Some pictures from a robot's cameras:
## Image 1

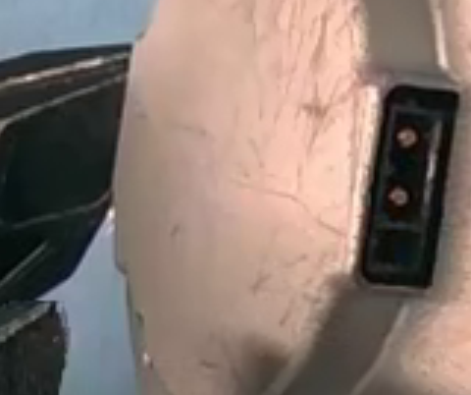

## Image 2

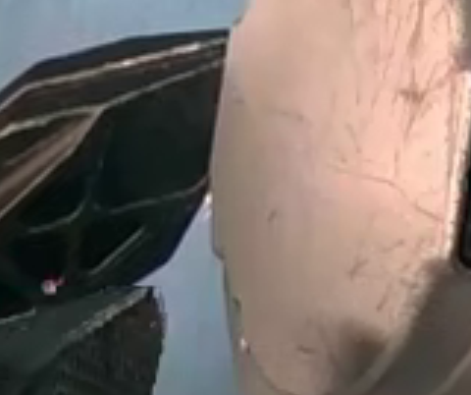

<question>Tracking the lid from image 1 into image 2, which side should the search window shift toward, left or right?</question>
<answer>right</answer>
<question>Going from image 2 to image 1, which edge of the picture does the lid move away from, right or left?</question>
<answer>right</answer>
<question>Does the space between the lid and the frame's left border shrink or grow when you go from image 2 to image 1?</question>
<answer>shrink</answer>
